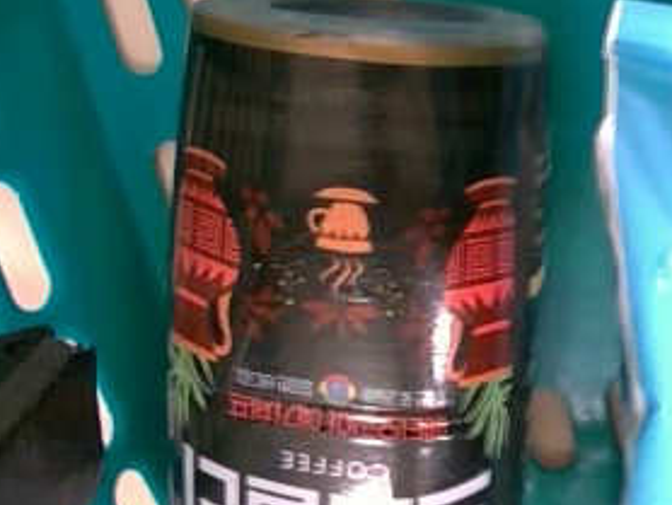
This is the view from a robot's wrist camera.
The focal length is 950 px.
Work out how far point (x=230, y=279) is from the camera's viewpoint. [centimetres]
15.3 cm
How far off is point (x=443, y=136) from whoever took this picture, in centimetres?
14.0 cm
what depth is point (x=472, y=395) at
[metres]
0.152 m
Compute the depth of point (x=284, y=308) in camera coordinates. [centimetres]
15.0 cm
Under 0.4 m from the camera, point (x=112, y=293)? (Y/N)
Y
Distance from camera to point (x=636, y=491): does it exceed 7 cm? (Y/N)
Y
